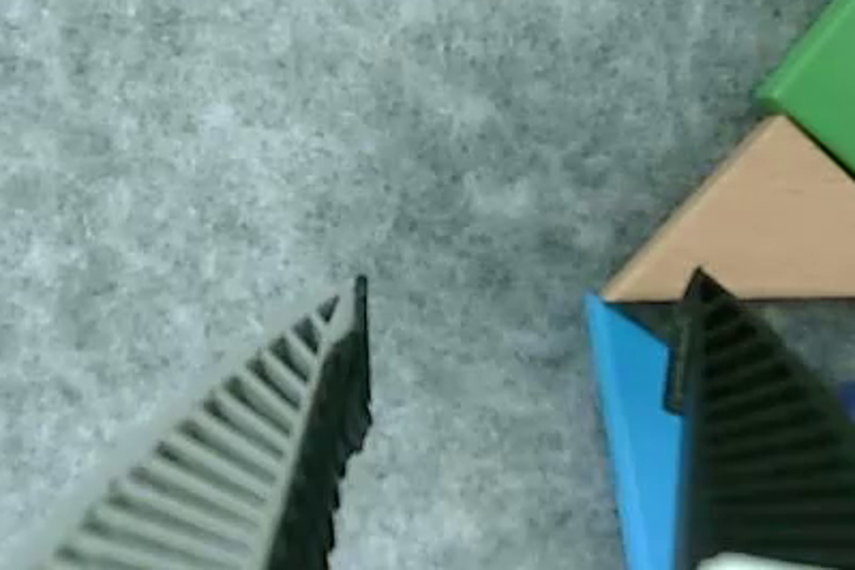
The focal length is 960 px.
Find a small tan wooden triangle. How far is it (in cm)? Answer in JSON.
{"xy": [781, 223], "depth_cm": 12.8}
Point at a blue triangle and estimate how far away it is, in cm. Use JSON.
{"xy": [628, 356], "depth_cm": 13.2}
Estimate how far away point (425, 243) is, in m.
0.138
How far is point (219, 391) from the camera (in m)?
0.097
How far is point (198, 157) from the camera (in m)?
0.137
